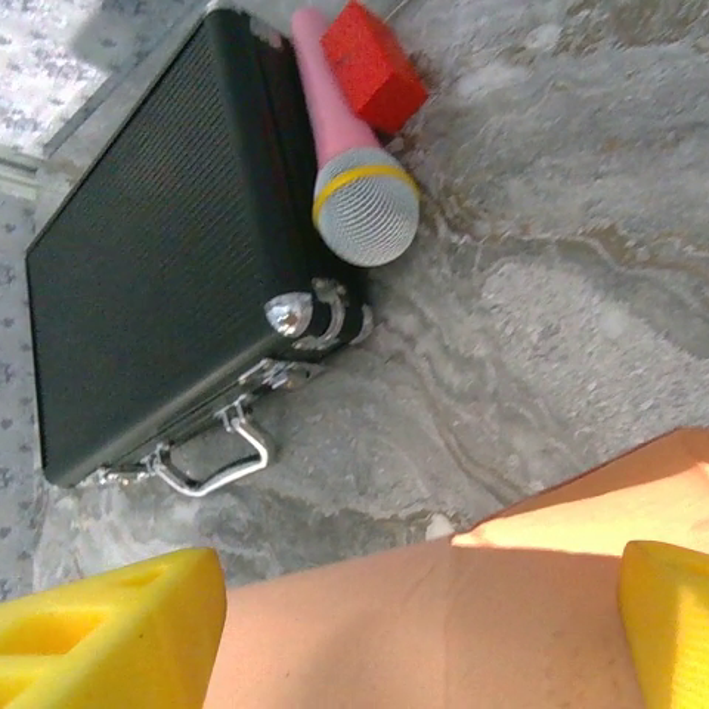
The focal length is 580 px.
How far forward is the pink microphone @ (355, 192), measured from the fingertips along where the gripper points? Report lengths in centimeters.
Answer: Approx. 19.8 cm.
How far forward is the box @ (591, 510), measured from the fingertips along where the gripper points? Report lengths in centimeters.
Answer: Approx. 1.1 cm.
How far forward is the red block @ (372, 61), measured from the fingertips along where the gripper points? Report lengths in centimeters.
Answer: Approx. 25.1 cm.
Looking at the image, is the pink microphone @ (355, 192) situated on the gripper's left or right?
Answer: I'm going with left.
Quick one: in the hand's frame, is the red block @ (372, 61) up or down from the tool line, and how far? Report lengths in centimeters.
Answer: For the arm to point straight at the red block @ (372, 61), its up/down shift in the gripper's own frame is 8.3 cm up.
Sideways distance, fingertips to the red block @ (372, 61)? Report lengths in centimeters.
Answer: 2.1 cm left, more or less.
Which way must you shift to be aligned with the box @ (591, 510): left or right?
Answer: Confirmed: right.
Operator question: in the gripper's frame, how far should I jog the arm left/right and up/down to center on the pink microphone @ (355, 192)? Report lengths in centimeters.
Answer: Move the gripper 2.8 cm left and 2.7 cm up.
